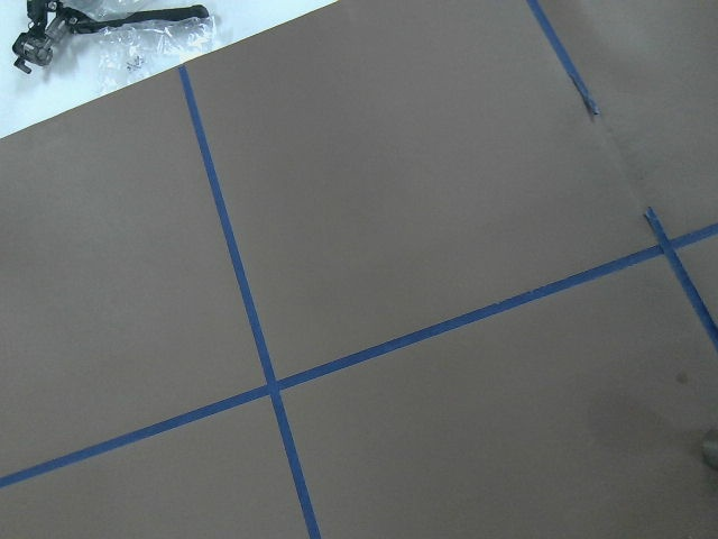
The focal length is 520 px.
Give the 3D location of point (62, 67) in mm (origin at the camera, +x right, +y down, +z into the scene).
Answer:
(-430, -296, 751)

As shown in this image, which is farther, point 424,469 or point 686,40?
point 686,40

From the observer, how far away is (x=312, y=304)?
0.53 meters

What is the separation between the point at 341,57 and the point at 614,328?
405 mm

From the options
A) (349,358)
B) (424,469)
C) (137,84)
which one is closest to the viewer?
(424,469)

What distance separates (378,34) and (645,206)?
33.9 centimetres

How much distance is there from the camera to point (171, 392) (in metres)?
0.53

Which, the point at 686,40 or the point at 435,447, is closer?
the point at 435,447

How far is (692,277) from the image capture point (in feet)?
1.59

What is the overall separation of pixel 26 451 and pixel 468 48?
2.079 feet

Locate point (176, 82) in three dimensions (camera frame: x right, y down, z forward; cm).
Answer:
(-21.5, -22.4, 61.4)

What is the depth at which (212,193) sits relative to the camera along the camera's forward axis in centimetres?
57.5

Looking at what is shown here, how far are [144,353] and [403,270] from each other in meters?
0.28

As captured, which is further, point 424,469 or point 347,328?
point 347,328

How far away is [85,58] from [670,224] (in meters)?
0.78

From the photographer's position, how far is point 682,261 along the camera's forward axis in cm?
48.8

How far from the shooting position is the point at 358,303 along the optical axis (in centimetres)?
52.3

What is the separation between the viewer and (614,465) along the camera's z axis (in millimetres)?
457

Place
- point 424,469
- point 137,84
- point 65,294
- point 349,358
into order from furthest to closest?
point 137,84, point 65,294, point 349,358, point 424,469

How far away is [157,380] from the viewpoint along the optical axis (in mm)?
535

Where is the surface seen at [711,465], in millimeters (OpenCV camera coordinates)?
(302, 166, 445)

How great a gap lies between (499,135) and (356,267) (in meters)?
0.20

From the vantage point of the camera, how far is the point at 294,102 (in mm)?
585
